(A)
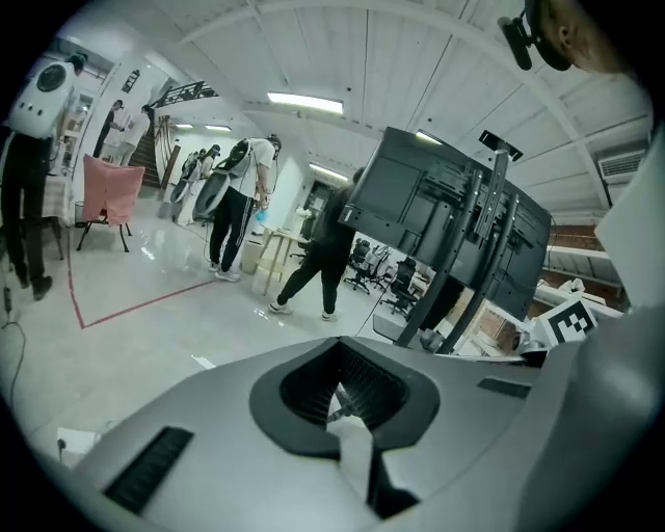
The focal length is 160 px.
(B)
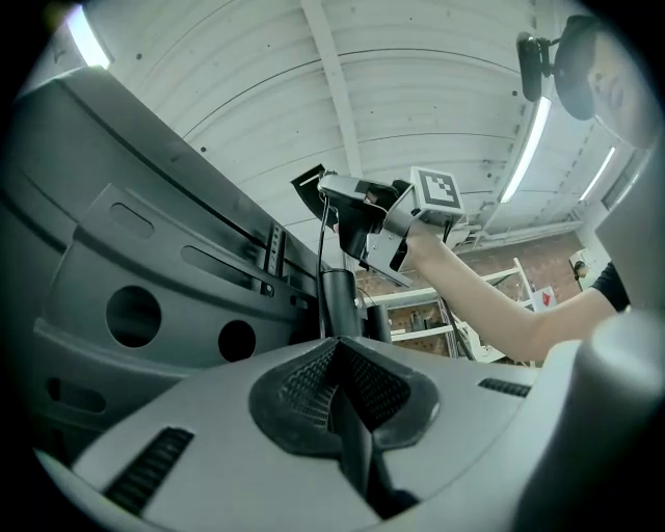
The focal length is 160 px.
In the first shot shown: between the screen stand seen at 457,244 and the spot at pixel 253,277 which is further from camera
spot at pixel 253,277
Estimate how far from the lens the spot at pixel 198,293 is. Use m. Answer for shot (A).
1.11
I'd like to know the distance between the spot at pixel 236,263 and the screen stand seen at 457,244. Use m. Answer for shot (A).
2.39
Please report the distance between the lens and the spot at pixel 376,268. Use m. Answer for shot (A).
3.41
